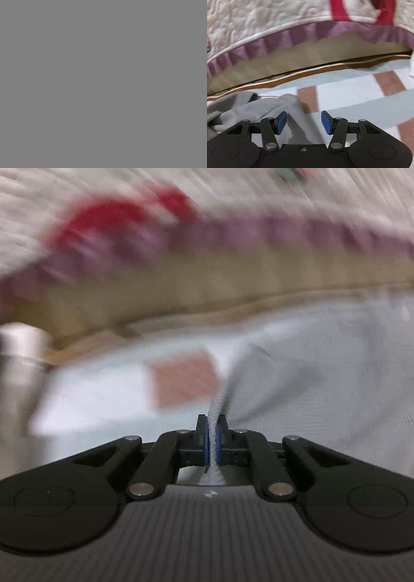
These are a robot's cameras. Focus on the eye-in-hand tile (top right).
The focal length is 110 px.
Prompt: When you look at this picture and think about how far things are from the camera, which would you say is nearer, the striped sheet near column 356, row 89 or the spot at pixel column 230, row 90?
Response: The striped sheet near column 356, row 89

Prompt: How much more remote from the camera is the spot at pixel column 337, row 18 than the spot at pixel column 361, row 165?
Response: 13.9 centimetres

Prompt: Guess how far the spot at pixel column 351, row 84 is from the lens.
Response: 23.0 centimetres

Prompt: What's the camera-distance offset of the spot at pixel column 238, row 10 beyond the spot at pixel column 224, row 137?
Response: 11.6 centimetres

Prompt: For this image, determine the depth of the spot at pixel column 285, row 63.
Response: 28.5 centimetres

Prompt: Give an estimate of the distance between the spot at pixel column 224, row 137 and the striped sheet near column 356, row 89.
Response: 22.9 centimetres

